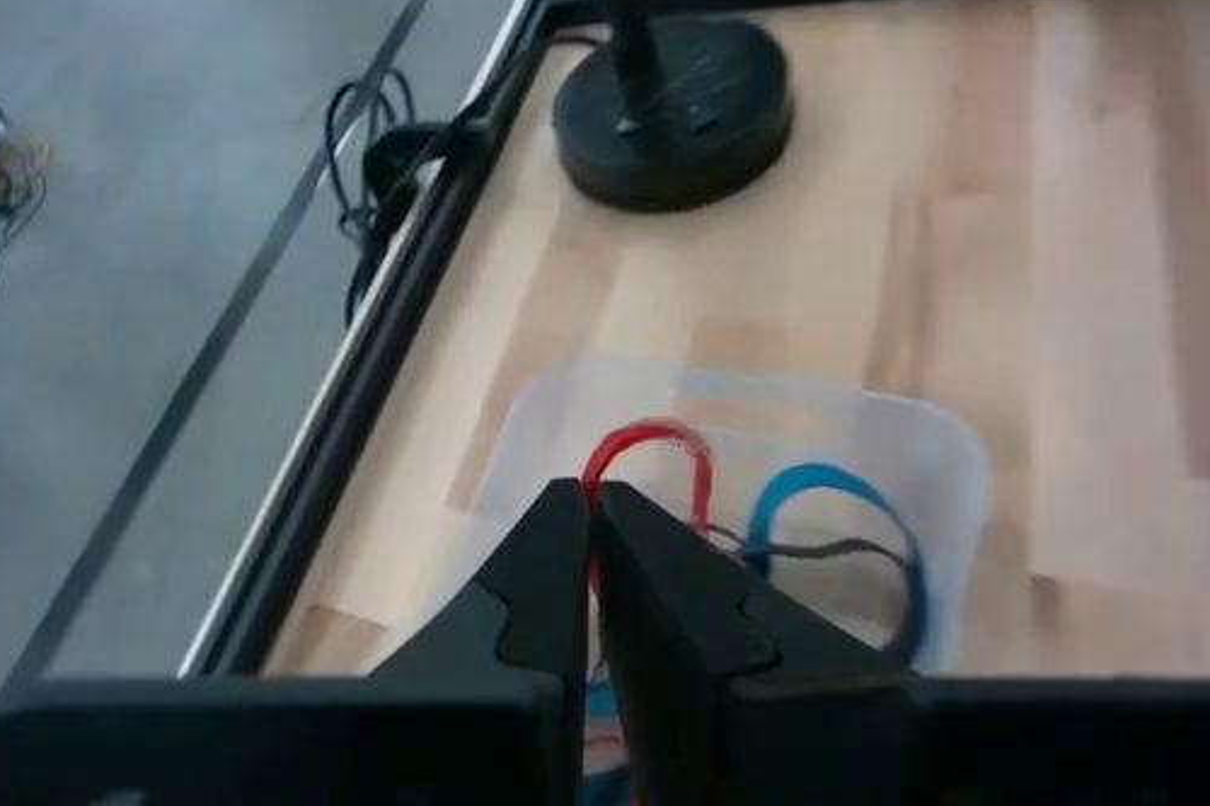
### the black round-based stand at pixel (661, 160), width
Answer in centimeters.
12.2

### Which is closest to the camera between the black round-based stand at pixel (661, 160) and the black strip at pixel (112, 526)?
black round-based stand

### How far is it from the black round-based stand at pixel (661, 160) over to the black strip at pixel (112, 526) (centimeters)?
158.4

